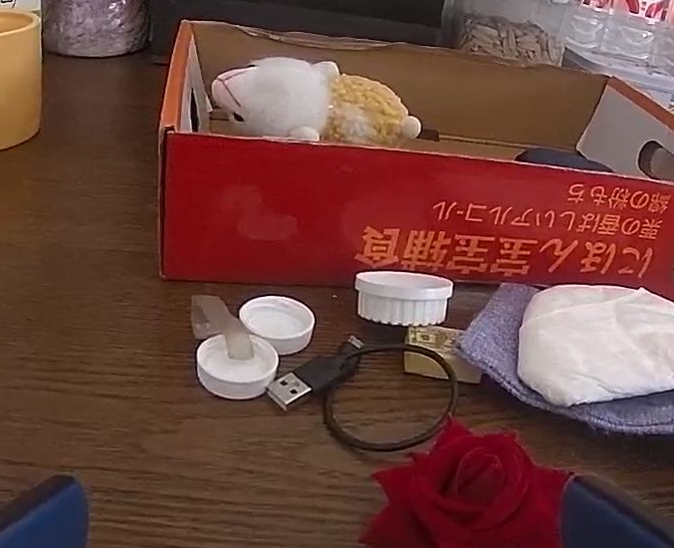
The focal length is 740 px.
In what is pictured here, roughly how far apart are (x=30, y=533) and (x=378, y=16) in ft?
1.974

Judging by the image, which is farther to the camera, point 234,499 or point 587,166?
point 587,166

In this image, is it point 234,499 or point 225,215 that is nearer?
point 234,499

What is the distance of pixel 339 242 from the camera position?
327 mm

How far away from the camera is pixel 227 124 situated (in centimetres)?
40.9

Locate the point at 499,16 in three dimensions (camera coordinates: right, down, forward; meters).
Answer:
(0.149, -0.237, 0.646)

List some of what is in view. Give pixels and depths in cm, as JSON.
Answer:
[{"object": "rose", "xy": [470, 521], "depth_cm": 19.7}]

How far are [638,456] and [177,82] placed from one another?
0.268 meters

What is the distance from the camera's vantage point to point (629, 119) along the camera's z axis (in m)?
0.512

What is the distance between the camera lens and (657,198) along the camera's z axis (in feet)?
1.108

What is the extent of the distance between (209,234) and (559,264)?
167 millimetres

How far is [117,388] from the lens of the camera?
0.859 ft

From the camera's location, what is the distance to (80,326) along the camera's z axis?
29.0 cm

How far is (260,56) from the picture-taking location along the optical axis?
49.7 cm

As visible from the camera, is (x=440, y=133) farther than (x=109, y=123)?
Yes

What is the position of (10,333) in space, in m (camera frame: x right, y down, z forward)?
(-0.131, 0.023, 0.278)

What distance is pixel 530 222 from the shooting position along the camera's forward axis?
0.335 metres

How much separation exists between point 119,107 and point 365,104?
0.197 m
